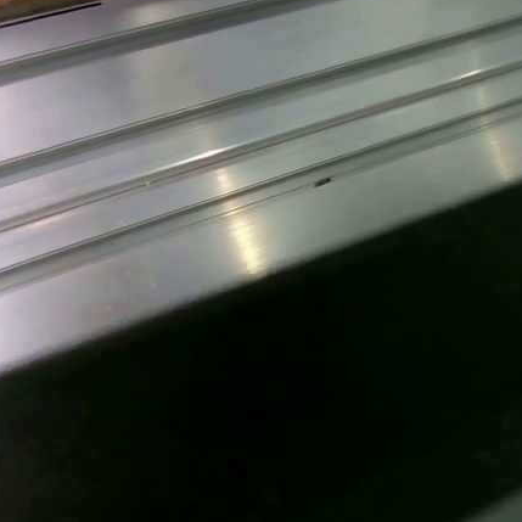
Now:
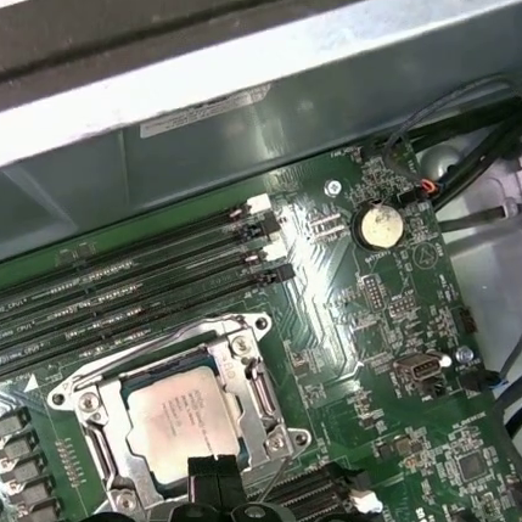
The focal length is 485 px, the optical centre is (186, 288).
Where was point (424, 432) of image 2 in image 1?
out of view
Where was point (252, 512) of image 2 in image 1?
out of view
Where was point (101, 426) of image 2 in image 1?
out of view
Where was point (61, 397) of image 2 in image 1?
out of view
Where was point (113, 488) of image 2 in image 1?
out of view
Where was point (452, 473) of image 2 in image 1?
out of view
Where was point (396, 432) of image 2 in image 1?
out of view
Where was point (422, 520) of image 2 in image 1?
out of view
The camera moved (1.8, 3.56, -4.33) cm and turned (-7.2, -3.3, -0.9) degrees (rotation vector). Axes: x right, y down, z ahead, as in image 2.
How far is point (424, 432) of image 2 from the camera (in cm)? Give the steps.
Same point in image 1: out of view, so can't triangulate
Depth: about 22.5 cm
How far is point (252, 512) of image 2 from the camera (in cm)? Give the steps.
Same point in image 1: out of view, so can't triangulate
Depth: about 11.2 cm
